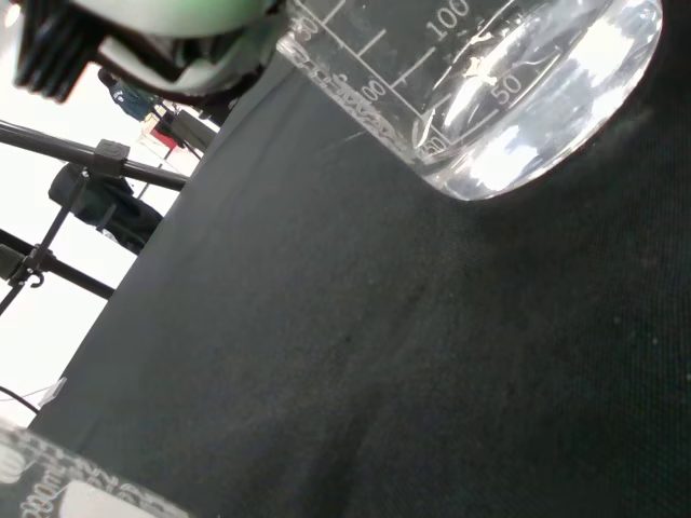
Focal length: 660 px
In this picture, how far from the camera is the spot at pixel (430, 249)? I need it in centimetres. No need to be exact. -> 16 cm
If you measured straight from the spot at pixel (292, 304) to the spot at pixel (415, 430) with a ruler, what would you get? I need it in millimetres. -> 101 mm
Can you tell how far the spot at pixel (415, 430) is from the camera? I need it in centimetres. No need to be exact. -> 13 cm
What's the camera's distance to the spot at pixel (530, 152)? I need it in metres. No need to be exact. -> 0.14 m
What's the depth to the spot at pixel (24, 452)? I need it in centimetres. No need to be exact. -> 11 cm
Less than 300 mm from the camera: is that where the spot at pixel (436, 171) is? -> Yes
